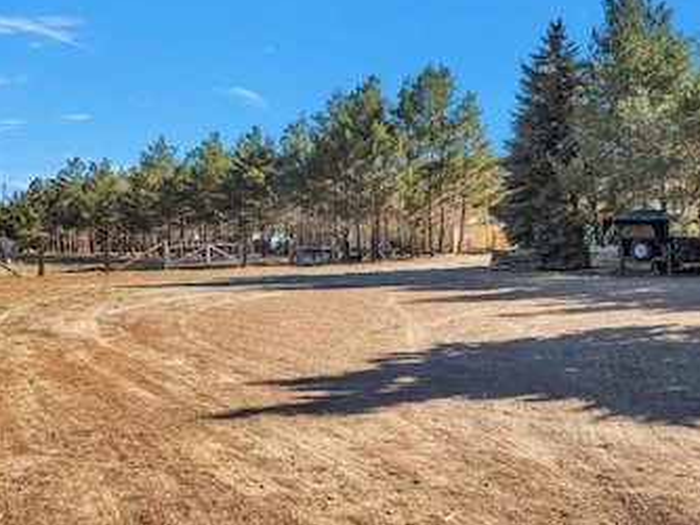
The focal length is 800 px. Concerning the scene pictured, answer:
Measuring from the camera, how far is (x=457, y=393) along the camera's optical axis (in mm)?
8315

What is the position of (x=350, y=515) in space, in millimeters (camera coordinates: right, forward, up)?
(-3, 4765, -1497)

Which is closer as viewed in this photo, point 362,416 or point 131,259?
point 362,416

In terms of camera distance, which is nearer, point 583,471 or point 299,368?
point 583,471

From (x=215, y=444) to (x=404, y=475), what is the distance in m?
1.60

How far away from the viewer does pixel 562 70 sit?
34.0 meters

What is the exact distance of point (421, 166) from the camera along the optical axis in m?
47.1

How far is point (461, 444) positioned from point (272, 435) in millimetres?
1524

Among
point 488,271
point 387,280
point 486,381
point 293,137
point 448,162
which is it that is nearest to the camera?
point 486,381

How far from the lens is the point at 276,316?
1537cm

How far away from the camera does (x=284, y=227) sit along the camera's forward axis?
65.1m

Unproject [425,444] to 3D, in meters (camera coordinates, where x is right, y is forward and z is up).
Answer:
(0.59, 6.33, -1.43)

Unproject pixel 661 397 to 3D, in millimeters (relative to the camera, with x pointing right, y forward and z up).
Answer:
(3109, 8097, -1352)

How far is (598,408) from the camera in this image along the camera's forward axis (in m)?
7.65

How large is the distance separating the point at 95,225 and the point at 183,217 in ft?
38.8

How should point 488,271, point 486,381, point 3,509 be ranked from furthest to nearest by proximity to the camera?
point 488,271 > point 486,381 > point 3,509

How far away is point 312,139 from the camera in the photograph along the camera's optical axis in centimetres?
5451

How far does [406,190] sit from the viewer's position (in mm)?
46514

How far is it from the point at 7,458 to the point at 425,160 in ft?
140

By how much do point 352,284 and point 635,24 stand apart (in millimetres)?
18788

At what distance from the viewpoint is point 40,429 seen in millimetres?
6736

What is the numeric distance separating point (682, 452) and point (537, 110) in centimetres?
2943
